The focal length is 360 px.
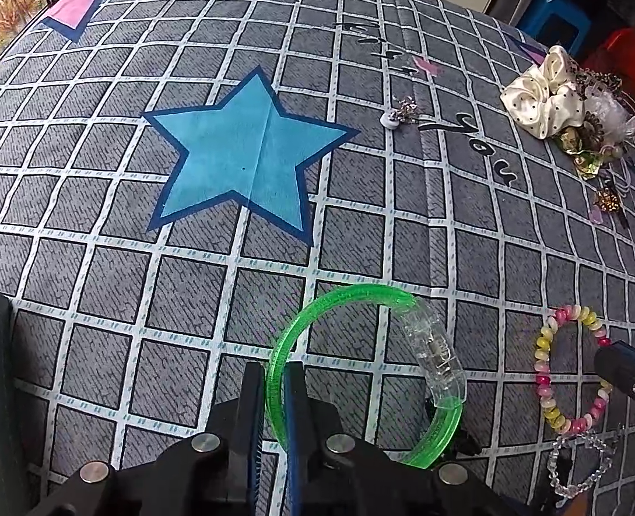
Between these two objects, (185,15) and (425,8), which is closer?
(185,15)

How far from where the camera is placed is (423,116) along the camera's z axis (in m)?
0.239

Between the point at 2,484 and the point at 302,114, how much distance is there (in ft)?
0.886

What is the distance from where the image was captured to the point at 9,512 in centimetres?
8.6

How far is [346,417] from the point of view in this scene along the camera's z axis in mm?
159

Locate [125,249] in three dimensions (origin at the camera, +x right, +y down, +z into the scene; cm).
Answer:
(-9.9, -0.6, 16.7)

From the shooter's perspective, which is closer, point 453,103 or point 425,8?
point 453,103

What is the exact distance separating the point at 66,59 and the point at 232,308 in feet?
0.854

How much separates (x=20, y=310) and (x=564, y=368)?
33.3 centimetres

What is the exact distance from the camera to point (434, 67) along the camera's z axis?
0.268 metres

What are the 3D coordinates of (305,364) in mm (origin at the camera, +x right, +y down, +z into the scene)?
(-5, 50, 163)

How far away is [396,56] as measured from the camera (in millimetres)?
263

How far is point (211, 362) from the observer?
156 mm

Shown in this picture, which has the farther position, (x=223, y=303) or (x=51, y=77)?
(x=51, y=77)

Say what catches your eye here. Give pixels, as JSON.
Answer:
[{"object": "green translucent bangle", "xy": [332, 304]}, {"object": "clear crystal bracelet", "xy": [574, 464]}]

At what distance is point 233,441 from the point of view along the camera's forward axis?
7.1cm

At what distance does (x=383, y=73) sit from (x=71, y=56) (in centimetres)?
25.9

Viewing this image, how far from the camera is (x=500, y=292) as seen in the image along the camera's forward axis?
0.654ft
